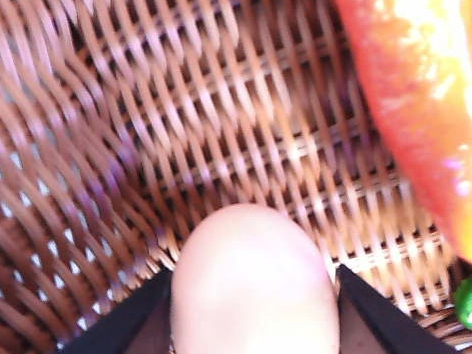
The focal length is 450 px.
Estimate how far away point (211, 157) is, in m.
0.14
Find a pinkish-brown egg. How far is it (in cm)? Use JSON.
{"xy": [253, 308], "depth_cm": 10.1}
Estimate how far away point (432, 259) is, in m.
0.15
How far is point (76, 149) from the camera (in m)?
0.12
